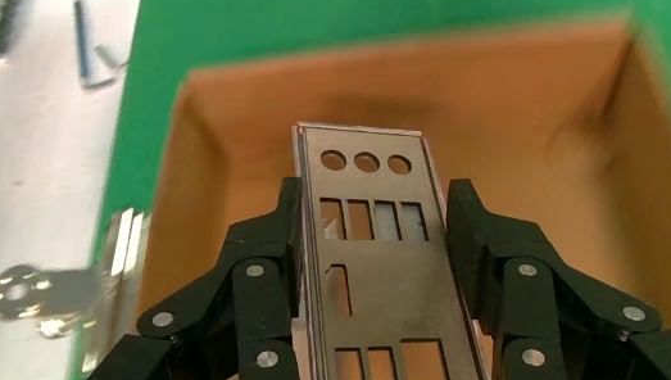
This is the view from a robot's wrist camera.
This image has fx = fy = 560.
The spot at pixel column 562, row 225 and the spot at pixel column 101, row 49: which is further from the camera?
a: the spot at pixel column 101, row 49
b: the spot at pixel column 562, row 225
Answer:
a
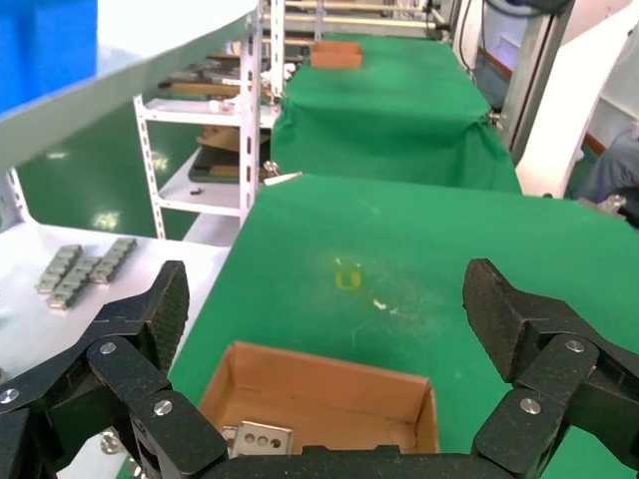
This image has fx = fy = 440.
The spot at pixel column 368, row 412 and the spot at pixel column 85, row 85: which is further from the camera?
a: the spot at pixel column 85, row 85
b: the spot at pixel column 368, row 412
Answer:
b
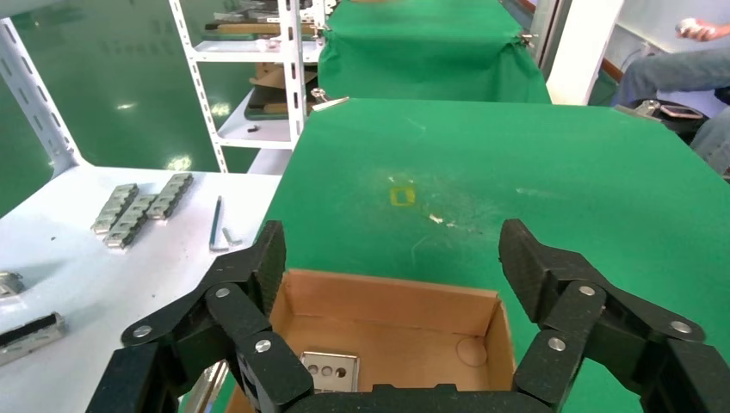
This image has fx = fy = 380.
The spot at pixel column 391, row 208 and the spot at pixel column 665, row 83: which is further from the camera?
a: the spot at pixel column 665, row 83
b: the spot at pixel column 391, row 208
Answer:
a
